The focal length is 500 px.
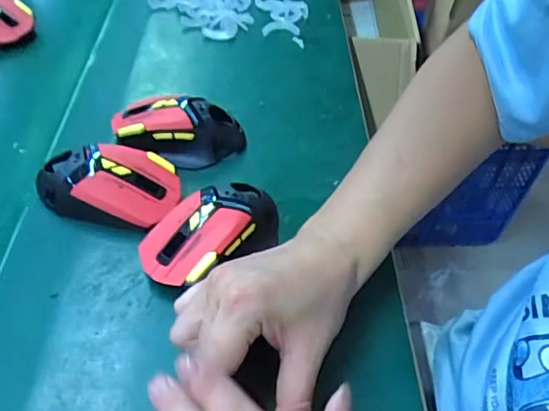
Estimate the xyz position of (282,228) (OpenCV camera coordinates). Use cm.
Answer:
(0.6, 1.9, 41.5)

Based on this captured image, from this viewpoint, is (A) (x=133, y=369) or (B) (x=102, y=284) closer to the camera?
(A) (x=133, y=369)

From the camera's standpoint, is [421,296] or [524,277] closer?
[524,277]

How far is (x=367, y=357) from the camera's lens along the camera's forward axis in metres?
0.33

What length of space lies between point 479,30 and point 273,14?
347mm

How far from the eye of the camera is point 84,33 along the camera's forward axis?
1.05m

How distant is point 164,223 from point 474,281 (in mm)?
1005

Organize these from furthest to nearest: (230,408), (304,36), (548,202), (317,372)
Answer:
(548,202) > (304,36) > (317,372) > (230,408)

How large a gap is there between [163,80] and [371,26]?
2.834 ft

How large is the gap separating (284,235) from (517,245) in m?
1.05

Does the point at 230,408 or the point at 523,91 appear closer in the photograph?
the point at 230,408

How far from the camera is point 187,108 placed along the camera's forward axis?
0.46 m

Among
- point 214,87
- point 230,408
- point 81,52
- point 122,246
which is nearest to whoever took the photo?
point 230,408

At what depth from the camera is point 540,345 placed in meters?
0.28

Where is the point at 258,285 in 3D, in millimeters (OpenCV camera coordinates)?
(-9, 47, 293)

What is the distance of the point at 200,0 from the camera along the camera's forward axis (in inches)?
25.79

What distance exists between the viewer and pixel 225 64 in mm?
574

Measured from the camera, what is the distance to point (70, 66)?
3.736 feet

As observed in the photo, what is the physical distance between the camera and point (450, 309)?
115.4 cm

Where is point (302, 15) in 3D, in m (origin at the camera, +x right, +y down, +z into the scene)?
(0.037, -0.250, 0.659)

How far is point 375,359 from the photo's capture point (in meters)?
0.33

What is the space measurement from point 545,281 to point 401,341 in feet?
0.36

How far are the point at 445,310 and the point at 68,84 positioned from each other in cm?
102.6
